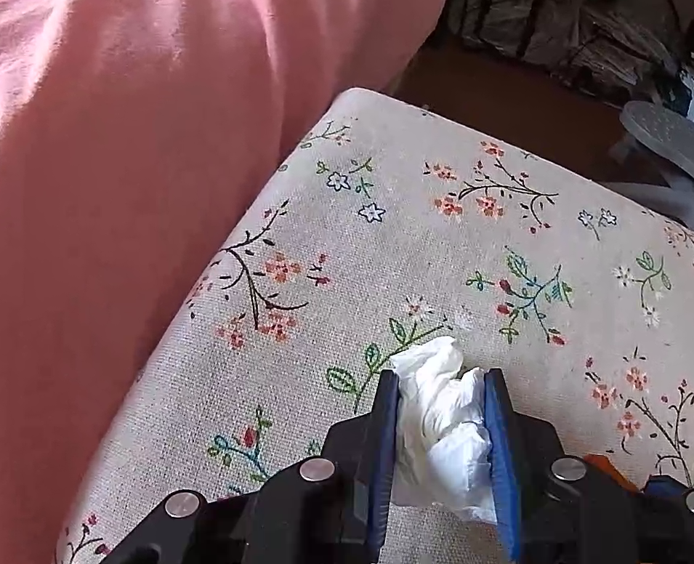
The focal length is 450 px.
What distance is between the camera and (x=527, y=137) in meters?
0.92

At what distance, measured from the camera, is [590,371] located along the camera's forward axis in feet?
0.46

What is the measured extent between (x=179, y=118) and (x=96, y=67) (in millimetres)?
41

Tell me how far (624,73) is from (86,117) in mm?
1260

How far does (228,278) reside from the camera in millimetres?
143

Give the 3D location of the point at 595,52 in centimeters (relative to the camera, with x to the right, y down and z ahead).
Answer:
(63.3, -61.8, 94.1)

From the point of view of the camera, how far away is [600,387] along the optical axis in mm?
139

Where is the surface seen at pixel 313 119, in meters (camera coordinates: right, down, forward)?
(-0.019, -0.079, 0.211)

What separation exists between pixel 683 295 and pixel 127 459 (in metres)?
0.23

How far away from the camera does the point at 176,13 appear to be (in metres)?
0.17

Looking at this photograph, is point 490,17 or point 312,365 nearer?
point 312,365

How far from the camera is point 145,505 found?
10.5 cm

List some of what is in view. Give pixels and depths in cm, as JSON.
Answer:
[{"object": "floral tablecloth", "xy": [511, 234], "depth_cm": 16.8}]

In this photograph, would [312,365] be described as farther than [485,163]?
No

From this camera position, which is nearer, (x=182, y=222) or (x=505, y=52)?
(x=182, y=222)

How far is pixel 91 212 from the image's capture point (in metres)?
0.13

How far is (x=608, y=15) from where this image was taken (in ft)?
2.98

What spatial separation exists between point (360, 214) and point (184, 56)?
102mm
